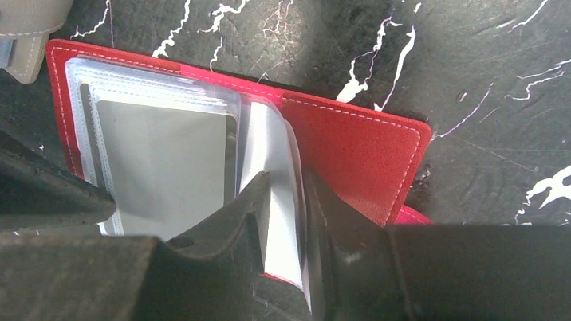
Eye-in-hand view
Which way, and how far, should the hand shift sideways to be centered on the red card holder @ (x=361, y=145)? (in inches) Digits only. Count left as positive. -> -1.4
